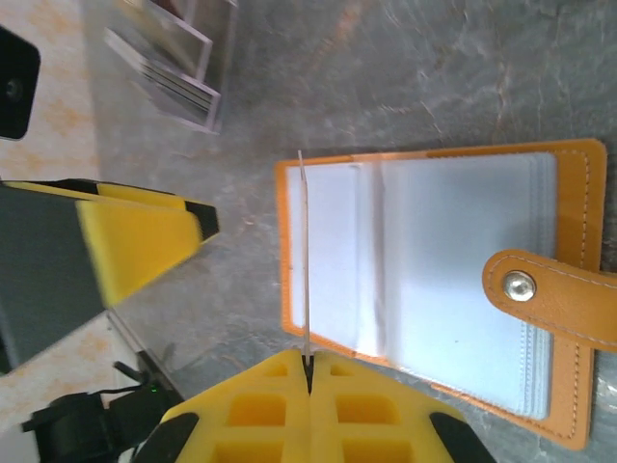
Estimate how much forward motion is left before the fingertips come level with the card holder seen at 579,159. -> approx. 0.040 m
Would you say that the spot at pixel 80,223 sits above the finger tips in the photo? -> yes
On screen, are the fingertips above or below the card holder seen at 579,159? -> below
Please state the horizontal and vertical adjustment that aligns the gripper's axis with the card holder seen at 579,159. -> 0.079 m right; 0.042 m up
